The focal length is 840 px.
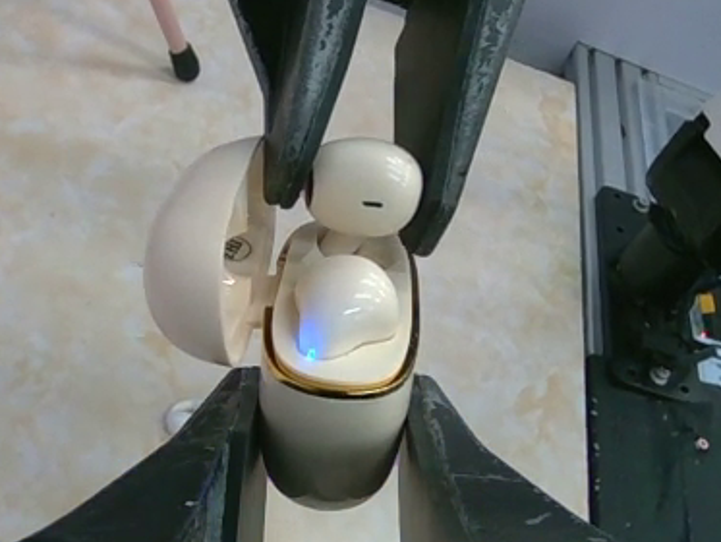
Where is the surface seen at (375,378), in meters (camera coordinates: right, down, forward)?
(0.002, 0.015, 0.114)

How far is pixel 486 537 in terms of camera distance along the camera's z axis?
8.3cm

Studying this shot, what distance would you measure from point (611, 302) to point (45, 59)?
44.9 centimetres

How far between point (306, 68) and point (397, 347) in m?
0.044

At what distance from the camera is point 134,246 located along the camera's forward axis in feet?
1.704

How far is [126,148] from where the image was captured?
569 mm

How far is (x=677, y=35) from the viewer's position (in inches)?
32.85

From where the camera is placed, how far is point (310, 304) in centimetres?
11.6

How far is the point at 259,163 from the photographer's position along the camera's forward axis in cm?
13.2

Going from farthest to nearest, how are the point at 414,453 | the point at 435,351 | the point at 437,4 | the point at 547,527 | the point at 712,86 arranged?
the point at 712,86 → the point at 435,351 → the point at 437,4 → the point at 414,453 → the point at 547,527

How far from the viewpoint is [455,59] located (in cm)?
13.1

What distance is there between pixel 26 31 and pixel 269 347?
1.886 ft

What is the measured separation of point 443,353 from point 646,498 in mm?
155

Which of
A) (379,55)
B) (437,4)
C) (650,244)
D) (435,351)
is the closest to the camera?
(437,4)

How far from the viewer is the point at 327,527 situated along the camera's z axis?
0.446 metres

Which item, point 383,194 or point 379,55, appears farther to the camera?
point 379,55

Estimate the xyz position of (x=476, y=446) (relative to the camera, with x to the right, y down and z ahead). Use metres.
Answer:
(0.016, 0.024, 0.114)

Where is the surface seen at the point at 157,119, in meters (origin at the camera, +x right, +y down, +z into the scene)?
(-0.146, -0.109, 0.598)

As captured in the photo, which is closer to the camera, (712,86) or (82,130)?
(82,130)

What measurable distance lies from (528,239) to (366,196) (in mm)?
539

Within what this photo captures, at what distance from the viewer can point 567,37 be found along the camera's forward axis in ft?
2.798

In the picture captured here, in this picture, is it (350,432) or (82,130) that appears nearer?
(350,432)

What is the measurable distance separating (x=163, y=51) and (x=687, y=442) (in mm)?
473
